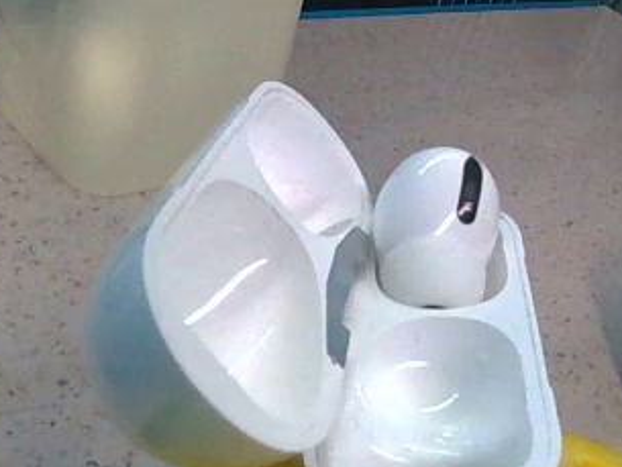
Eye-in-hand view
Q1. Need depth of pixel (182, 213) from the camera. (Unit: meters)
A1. 0.068 meters.

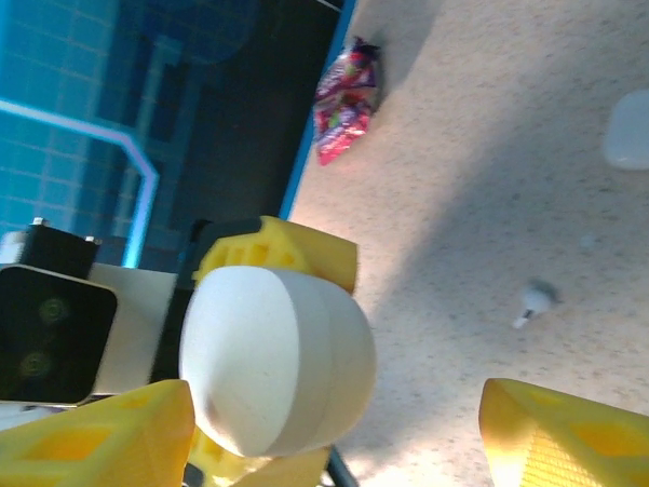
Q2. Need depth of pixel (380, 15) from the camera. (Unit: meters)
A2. 0.543 meters.

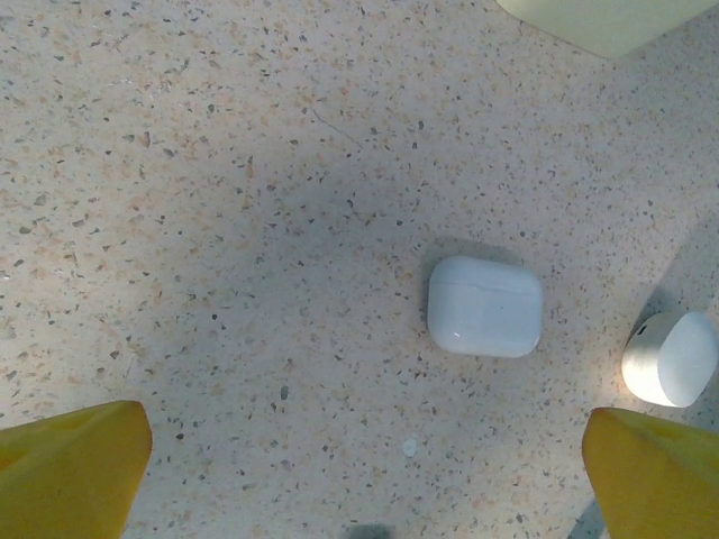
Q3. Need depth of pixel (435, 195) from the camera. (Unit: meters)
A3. 0.216 meters.

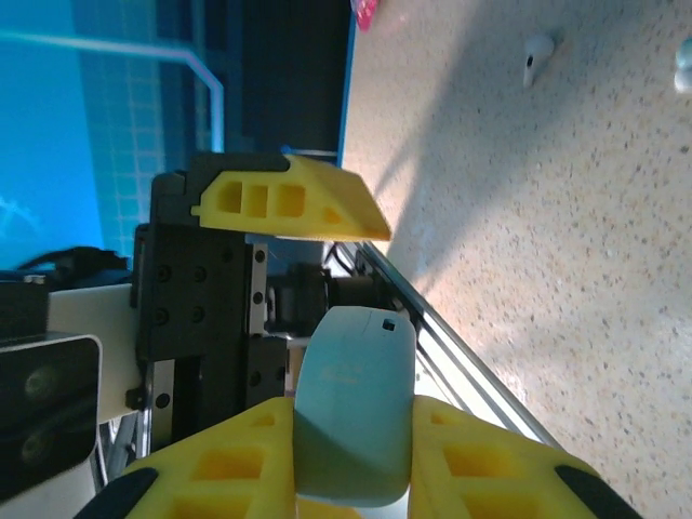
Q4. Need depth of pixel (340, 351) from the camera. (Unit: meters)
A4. 0.090 meters.

